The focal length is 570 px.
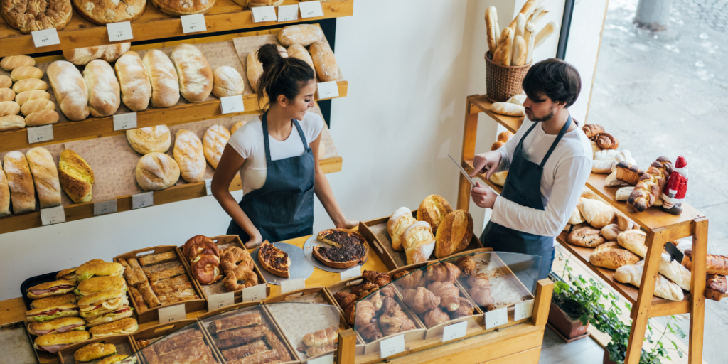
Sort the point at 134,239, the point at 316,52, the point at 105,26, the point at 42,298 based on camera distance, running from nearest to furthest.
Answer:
1. the point at 42,298
2. the point at 105,26
3. the point at 316,52
4. the point at 134,239

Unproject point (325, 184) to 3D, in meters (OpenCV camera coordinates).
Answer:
(-0.19, 0.01, 2.81)

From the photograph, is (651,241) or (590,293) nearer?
(651,241)

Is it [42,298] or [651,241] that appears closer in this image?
[42,298]

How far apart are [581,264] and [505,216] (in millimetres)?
1993

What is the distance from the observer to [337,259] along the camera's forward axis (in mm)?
2273

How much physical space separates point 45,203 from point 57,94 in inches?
19.4

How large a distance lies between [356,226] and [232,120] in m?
1.05

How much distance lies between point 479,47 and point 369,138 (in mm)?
981

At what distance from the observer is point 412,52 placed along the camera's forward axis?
3855mm

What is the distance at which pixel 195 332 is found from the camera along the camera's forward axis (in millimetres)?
1701

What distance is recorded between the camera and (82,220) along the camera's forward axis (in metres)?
3.47

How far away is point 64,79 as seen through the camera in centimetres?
249

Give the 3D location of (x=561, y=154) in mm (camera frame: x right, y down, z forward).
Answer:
(769, -107, 2227)

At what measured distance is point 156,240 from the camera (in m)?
3.74

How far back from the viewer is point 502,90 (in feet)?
10.8

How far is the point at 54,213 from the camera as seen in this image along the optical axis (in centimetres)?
254

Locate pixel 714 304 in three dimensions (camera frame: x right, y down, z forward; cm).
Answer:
(206, 72, 336)

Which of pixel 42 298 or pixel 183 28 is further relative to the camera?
pixel 183 28

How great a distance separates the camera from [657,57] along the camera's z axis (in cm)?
345

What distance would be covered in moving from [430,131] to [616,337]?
6.11 ft

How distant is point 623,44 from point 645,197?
148 centimetres

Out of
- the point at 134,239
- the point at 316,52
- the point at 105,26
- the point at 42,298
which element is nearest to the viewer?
the point at 42,298
